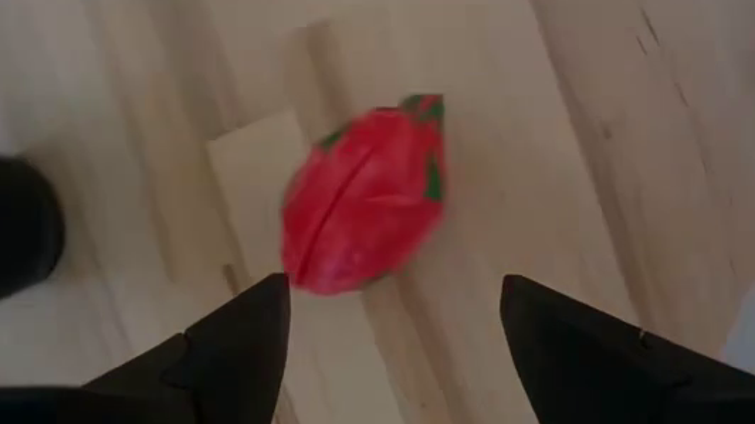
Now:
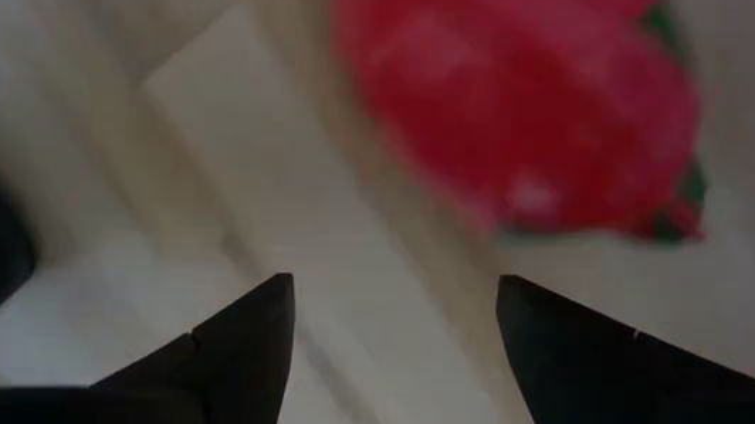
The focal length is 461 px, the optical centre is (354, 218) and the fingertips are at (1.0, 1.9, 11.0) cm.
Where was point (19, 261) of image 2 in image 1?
[46, 257]
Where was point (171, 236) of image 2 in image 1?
[184, 269]
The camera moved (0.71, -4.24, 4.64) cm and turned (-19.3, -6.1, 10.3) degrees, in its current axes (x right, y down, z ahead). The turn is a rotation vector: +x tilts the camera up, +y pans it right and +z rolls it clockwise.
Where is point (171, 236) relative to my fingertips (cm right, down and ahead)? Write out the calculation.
In image 1: (184, 269)
Lens distortion: small
Without the rotation = (184, 269) rotated by (19.3, 6.1, -10.3) degrees = (234, 138)
Shift in y = 138 - 236 = -98 px
Pixels from centre = 138 - 218 = -80 px
Depth = (focal length · move down - pixels from centre · move ahead) / shift = (461 · (-4.24) - (-80) · 4.64) / (-98) = (-1954.64 - (-371.2)) / (-98) = -1583.44 / (-98) = 16.2 cm
Right of the camera = (x - centre x) · depth / focal length = (171 - 354) · 16.2 / 461 = -6.4 cm
Down from the camera = (y - centre y) · depth / focal length = (236 - 218) · 16.2 / 461 = 0.6 cm
From the fingertips = (right, down, depth) - fingertips = (-6.4, 0.6, 16.2) - (1.0, 1.9, 11.0) = (-7.4, -1.3, 5.2) cm
Between the fingers? no
